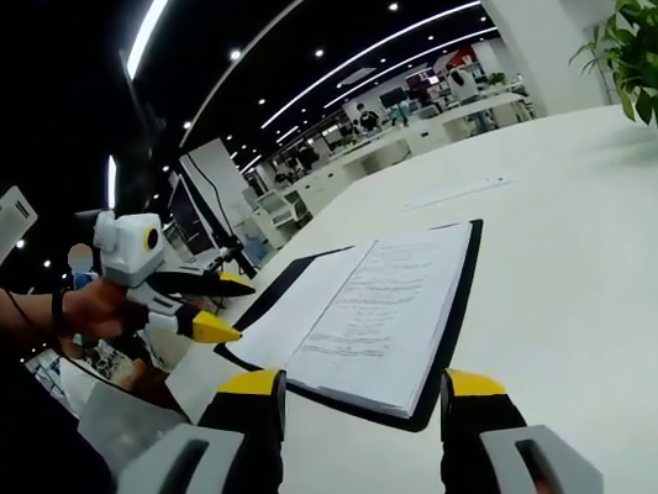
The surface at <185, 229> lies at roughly 795 mm from the camera.
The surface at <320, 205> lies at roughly 3054 mm from the camera.
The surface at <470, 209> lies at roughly 406 mm from the camera.
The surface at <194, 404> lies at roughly 355 mm from the camera.
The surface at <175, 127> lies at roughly 3478 mm from the camera.
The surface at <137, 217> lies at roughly 232 mm from the camera.
